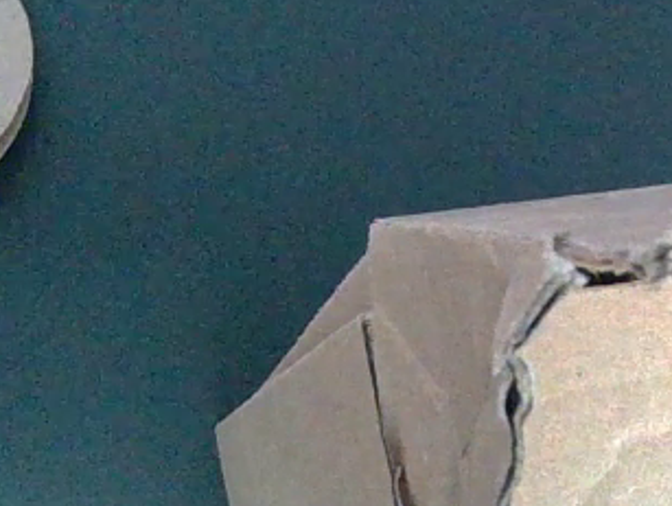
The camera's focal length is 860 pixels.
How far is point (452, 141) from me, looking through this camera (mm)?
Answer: It's about 317 mm away.
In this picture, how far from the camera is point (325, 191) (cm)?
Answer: It's 30.1 cm away.
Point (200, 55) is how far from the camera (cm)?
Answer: That's 30.4 cm.
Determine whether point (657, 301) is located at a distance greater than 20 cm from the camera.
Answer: No
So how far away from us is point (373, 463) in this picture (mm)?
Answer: Depth: 129 mm.
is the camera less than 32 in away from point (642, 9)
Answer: Yes
